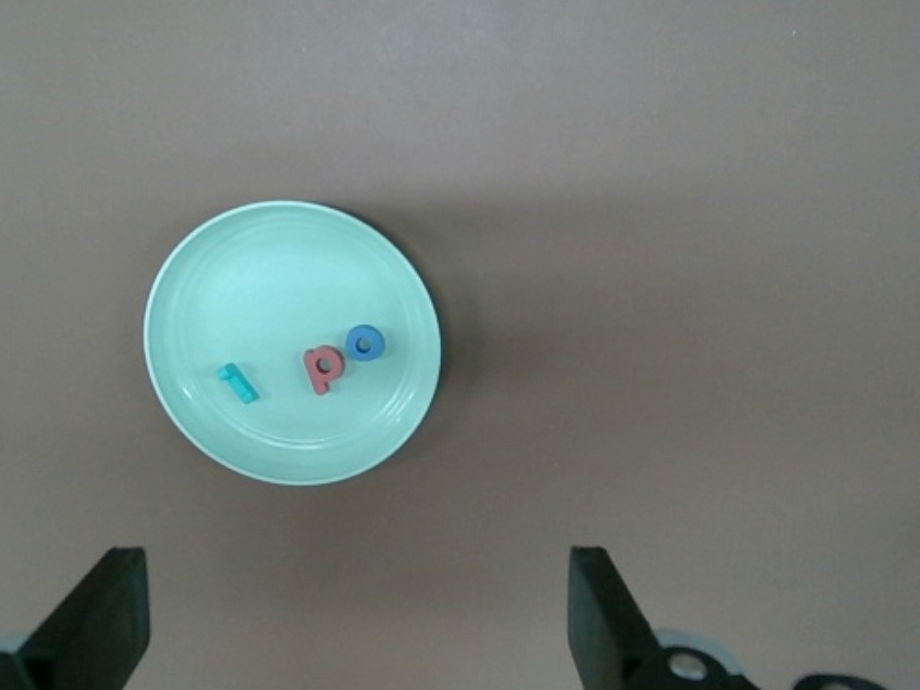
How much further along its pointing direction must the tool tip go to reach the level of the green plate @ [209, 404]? Looks like 33.6 cm.
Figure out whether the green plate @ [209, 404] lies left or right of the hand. Left, judging by the image.
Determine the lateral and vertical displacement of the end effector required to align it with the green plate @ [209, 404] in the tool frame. Shift 12.9 cm left and 4.7 cm down.
